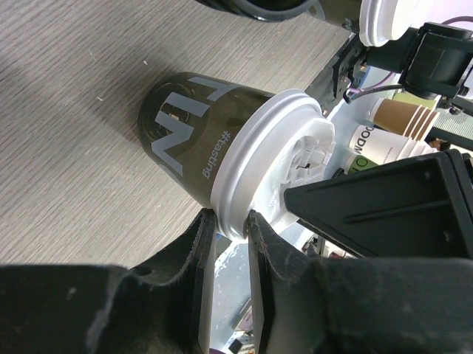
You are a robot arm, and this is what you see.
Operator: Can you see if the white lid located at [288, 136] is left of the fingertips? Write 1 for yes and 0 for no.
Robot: 0
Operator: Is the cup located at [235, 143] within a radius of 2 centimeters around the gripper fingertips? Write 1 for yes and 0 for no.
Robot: 0
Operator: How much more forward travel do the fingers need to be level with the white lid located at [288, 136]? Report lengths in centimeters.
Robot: 1.2
